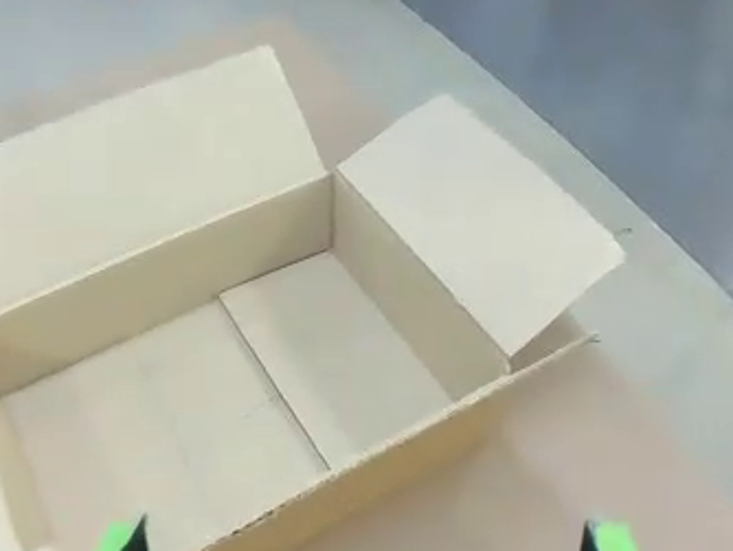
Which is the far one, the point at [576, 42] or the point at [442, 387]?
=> The point at [576, 42] is more distant.
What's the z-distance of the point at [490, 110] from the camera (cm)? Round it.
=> Estimated at 239 cm.
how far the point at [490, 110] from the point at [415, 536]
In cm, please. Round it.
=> About 198 cm.
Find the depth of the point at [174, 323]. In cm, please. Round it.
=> 70 cm.
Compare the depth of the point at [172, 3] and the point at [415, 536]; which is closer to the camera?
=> The point at [415, 536] is nearer.
